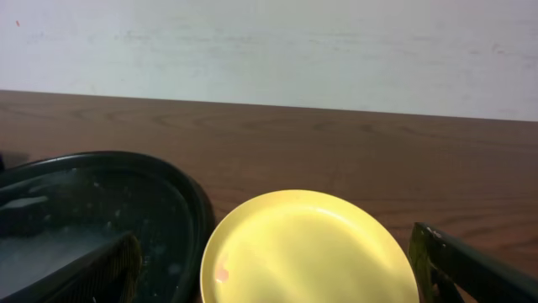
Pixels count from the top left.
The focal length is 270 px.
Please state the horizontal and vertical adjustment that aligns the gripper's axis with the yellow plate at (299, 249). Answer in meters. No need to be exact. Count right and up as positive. (0.03, -0.13)
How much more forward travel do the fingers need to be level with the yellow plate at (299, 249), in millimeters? 138
